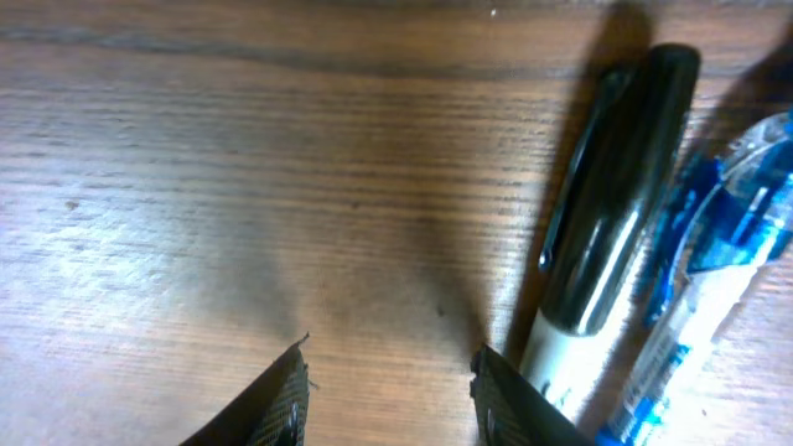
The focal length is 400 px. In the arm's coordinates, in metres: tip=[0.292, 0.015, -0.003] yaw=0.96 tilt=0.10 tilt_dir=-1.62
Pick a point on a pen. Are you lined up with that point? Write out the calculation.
Pen: pixel (741, 217)
Spot straight below the gripper: (394, 345)
Offset right in the image ≈ 0.061 m
Offset up in the image ≈ 0.044 m
Image right, in the arm's axes = (cos(yaw), sin(yaw)) = (cos(0.96), sin(0.96)) = (0.574, 0.819)
Image up, in the arm's axes = (-sin(yaw), cos(yaw)) = (-0.819, 0.574)
Move = offset right · image right + offset up · image up = 0.061 · (0.574, 0.819) + 0.044 · (-0.819, 0.574) = (-0.001, 0.075) m
Target = tip + move = (0.292, 0.015) + (-0.001, 0.075) = (0.291, 0.090) m
Distance to move = √((-0.001)² + 0.075²) = 0.075 m
Lined up (within 0.02 m)? 0.075 ≥ 0.02, so no
